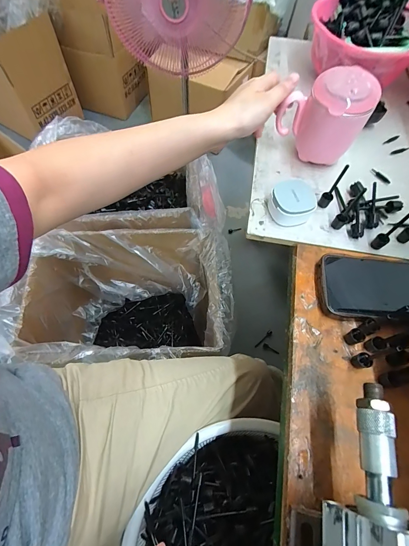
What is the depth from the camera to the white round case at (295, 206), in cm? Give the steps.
Edges: (267, 202), (317, 202)
True span across the line of sight ≈ 6.6 cm
Apparent span = 317 − 267 = 50 px
Focal length ≈ 270 px
Depth = focal length × true span / apparent span = 270 × 6.6 / 50 = 35.6 cm
